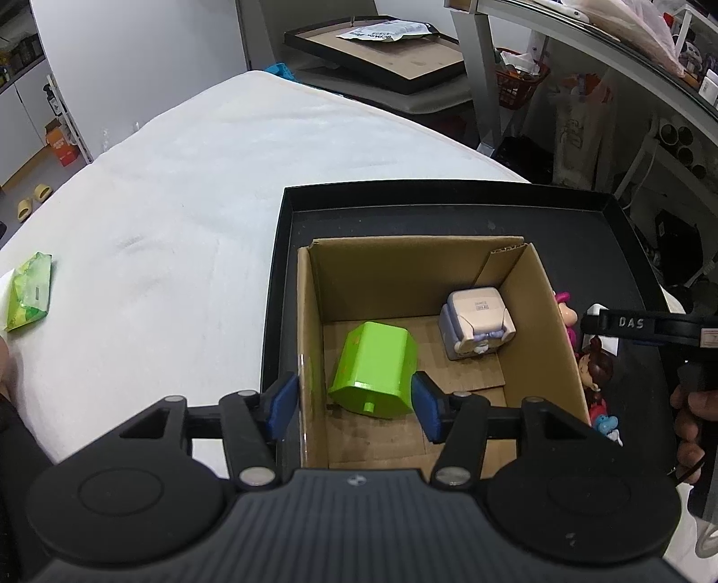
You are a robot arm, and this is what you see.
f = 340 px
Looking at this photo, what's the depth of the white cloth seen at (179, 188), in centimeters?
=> 39.7
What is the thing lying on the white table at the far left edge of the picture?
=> It is a green and white soft-looking packet.
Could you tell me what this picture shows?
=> A gripper with two blue-tipped fingers is held over an open cardboard box containing a green faceted object and a pale boxy toy, on a table covered in white.
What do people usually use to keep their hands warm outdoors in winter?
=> Gloves or mittens
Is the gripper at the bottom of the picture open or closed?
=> The gripper is open.
